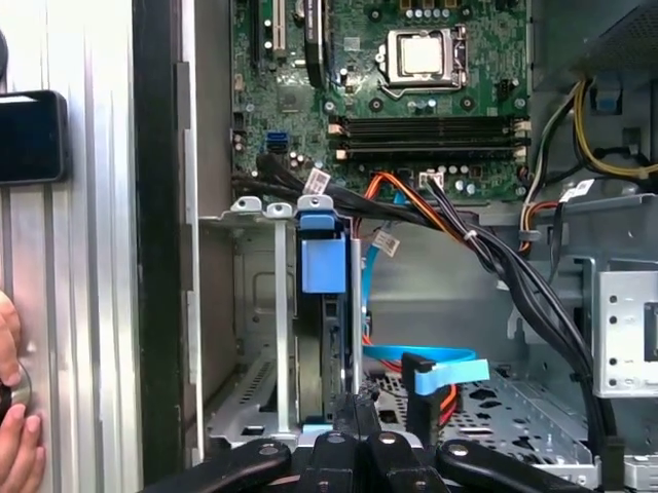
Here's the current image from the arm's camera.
From where this photo was taken, how far away is point (147, 337)? In centimeters, please. A rough figure will do. Number only.
Answer: 19
Which one is closer to the lens, point (462, 442) or point (166, 260), in this image?
Answer: point (462, 442)
Point (556, 339) vs point (95, 74): is the first one nearer the camera?
Answer: yes
Distance of point (28, 416) from the lens? In centimeters, please. A rough figure will do. Number only.
Answer: 37
What's the camera depth reading for point (338, 365)? In centimeters, please. A rough figure will do. Number only.
Answer: 21
In three-dimensional space, how far apart are point (338, 365) and point (556, 339)? In centimeters, please. A rough figure will do. Number only.
Answer: 13
Find the distance between point (462, 442) and point (147, 337). In centimeters, please. A rough figure will do. Number only.
Answer: 14
